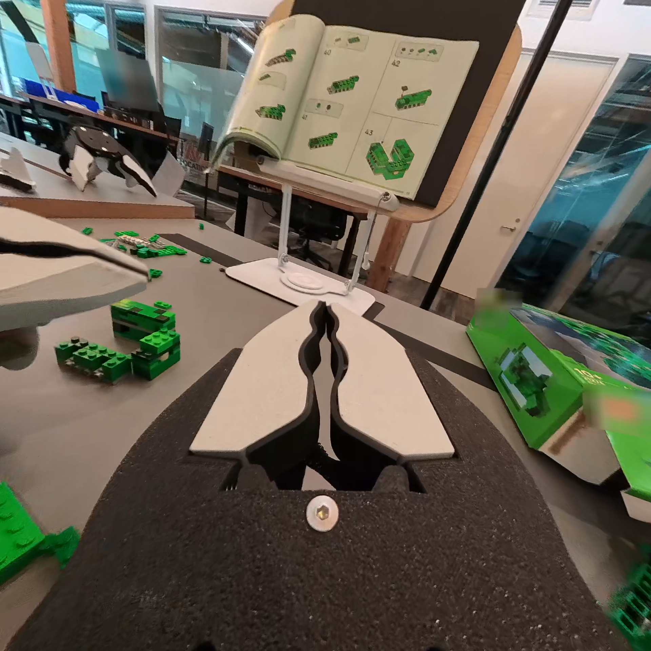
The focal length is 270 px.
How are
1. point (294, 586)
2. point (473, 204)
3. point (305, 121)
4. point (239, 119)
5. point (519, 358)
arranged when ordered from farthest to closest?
1. point (473, 204)
2. point (305, 121)
3. point (239, 119)
4. point (519, 358)
5. point (294, 586)

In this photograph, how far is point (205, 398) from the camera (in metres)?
0.076

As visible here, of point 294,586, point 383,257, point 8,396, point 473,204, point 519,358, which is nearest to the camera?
point 294,586

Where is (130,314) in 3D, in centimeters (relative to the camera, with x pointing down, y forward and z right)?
(-0.9, 22.8, -16.3)

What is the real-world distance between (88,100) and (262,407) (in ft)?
13.839

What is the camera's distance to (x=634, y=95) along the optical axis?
251.7 cm

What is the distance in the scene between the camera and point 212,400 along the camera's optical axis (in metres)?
0.075

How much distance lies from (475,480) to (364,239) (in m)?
0.392

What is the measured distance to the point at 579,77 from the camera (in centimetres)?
253.6

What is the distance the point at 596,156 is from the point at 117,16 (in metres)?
7.080

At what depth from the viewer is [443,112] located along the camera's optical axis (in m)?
0.322

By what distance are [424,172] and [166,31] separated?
634.1 centimetres

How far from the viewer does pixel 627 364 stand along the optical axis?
28.7 centimetres

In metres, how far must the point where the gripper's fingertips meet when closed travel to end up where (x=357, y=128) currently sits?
0.323

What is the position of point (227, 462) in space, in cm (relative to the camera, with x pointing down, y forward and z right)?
(3.1, 6.1, -2.2)

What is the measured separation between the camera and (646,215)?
2.628 m

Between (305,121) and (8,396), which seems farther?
(305,121)

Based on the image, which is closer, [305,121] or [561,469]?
[561,469]

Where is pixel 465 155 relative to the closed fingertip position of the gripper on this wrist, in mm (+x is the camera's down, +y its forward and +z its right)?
(-190, 176, 164)

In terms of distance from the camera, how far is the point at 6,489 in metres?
0.122

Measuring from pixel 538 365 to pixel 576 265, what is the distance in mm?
3780

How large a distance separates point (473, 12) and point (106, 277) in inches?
18.28

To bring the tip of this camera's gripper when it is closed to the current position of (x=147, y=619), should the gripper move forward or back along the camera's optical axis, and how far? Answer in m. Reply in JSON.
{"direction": "back", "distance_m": 0.105}

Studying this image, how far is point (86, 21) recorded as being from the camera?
4557 millimetres

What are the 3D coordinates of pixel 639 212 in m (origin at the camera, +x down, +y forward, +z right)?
(-1.096, 2.655, 3.053)

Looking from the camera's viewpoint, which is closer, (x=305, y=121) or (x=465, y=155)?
(x=465, y=155)

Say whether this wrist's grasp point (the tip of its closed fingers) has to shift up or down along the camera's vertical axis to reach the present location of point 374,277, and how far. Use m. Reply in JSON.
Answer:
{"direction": "up", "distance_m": 0.439}
